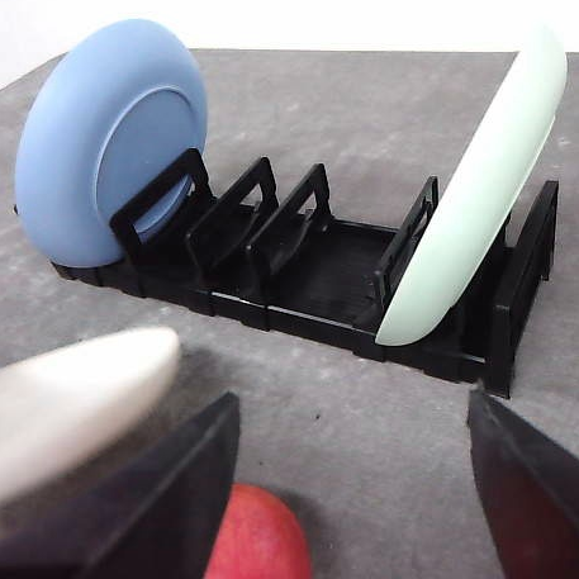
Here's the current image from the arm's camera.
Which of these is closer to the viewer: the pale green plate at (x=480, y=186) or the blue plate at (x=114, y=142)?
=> pale green plate
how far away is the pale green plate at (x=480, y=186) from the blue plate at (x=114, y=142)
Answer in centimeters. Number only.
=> 28.1
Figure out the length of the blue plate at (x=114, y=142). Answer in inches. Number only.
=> 7.2
